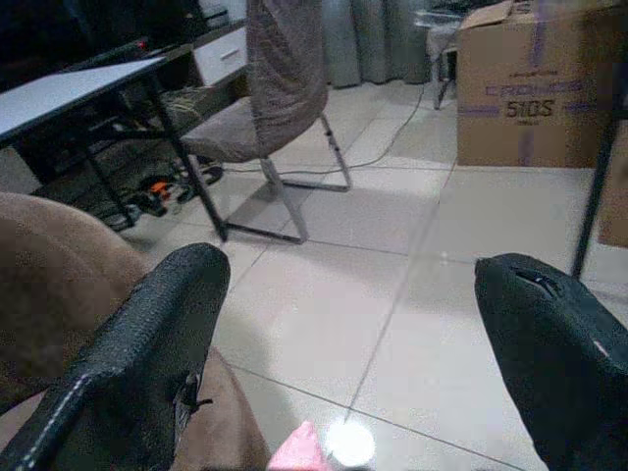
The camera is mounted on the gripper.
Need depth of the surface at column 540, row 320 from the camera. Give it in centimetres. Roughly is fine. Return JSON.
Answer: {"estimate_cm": 7}
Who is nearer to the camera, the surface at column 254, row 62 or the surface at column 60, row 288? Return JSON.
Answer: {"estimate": "surface at column 60, row 288"}
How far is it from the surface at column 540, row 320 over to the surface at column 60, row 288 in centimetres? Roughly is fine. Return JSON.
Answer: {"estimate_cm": 65}
